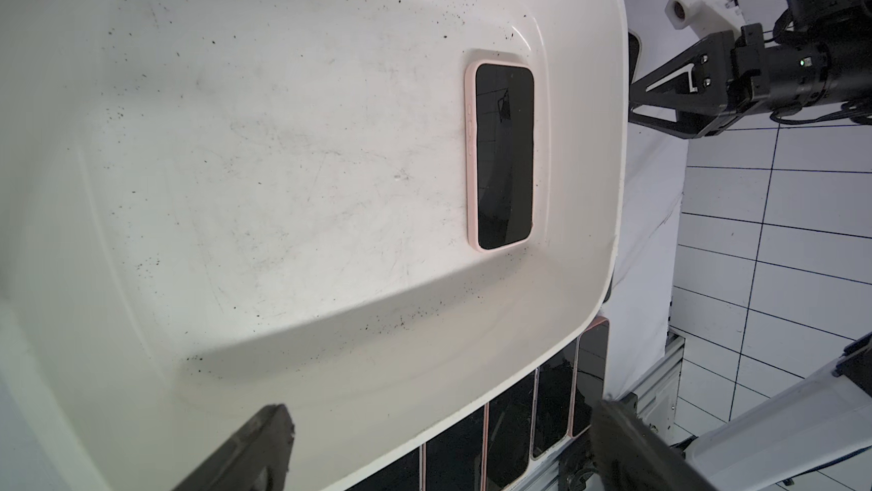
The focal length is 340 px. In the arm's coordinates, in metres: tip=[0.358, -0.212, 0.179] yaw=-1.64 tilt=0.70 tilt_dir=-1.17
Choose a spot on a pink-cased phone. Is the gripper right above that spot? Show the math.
Pink-cased phone: at (494, 62)
Spot straight below the gripper: (282, 270)
Offset right in the picture ≈ 0.168 m
Offset up in the picture ≈ 0.138 m
Picture right, in the arm's axes = (cos(yaw), sin(yaw)) = (cos(-1.64), sin(-1.64)) = (-0.069, -0.998)
Picture up, in the arm's axes = (-sin(yaw), cos(yaw)) = (0.998, -0.069)
Move = offset right × picture right + offset up × picture up = 0.168 × (-0.069, -0.998) + 0.138 × (0.998, -0.069) = (0.126, -0.177) m
Target = tip + move = (0.358, -0.212) + (0.126, -0.177) = (0.484, -0.389) m
Distance to move = √(0.126² + (-0.177)²) = 0.217 m
Lined up (within 0.02 m)? 0.217 ≥ 0.02, so no
